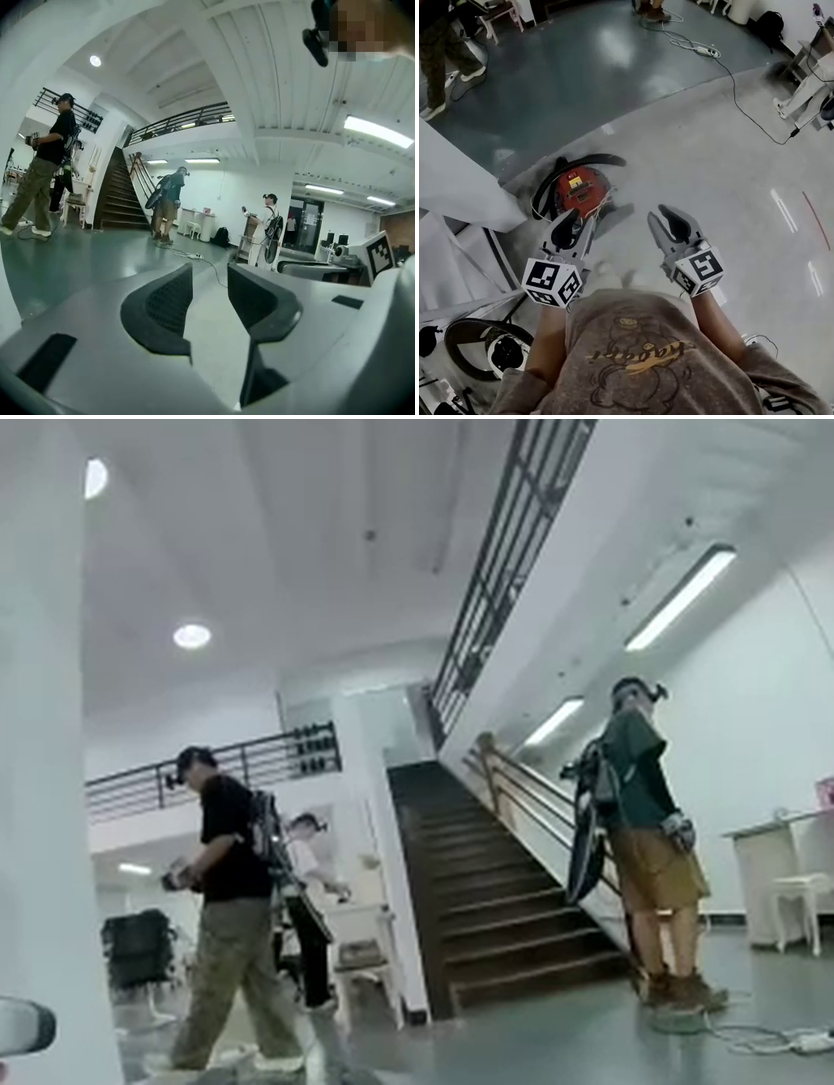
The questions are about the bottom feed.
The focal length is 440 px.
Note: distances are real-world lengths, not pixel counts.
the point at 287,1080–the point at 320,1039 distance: 58 centimetres.
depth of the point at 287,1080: 158 centimetres.
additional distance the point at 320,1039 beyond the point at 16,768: 155 centimetres.
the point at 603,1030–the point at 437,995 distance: 94 centimetres.
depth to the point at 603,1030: 176 centimetres.
